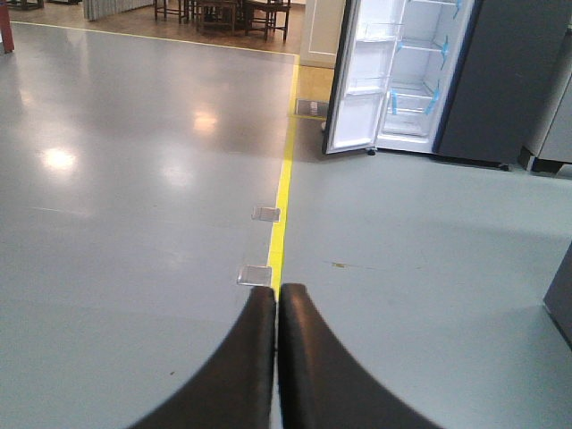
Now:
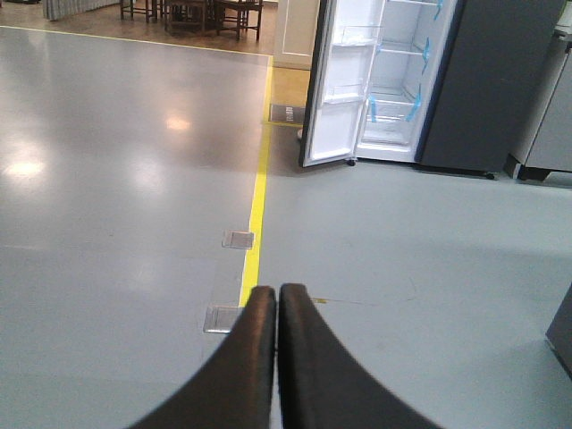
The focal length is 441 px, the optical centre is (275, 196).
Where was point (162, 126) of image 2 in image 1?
[194, 116]
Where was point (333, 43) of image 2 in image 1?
[357, 39]
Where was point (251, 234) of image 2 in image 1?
[278, 210]
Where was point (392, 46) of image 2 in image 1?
[413, 43]
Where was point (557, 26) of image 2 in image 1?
[569, 25]
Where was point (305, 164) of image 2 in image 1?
[328, 152]
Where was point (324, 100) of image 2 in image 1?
[347, 92]
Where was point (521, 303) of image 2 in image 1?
[523, 275]
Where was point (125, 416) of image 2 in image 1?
[172, 342]
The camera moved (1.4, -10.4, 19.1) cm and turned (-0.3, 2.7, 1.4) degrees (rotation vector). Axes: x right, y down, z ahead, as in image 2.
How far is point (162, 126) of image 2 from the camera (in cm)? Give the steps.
Match in image 1: (194, 116)
Lens distortion: small
With the camera's turn undone = (194, 116) rotated by (0.3, -2.7, -1.4) degrees = (170, 115)
Parallax in y = 115 − 126 = -11 px
Pixels from centre = 115 − 196 = -81 px
Depth = (focal length × move down − pixels from centre × move ahead) / parallax = (441 × (-10.4) − (-81) × 19.1) / (-11) = (-4586.4 − (-1547.1)) / (-11) = -3039.3 / (-11) = 276.3 cm
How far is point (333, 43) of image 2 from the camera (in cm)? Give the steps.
Match in image 1: (357, 39)
Lens distortion: small
With the camera's turn undone = (357, 39) rotated by (0.3, -2.7, -1.4) degrees = (332, 36)
Parallax in y = 36 − 43 = -7 px, too small to triangulate
Estimated depth ≈ 203.9 cm
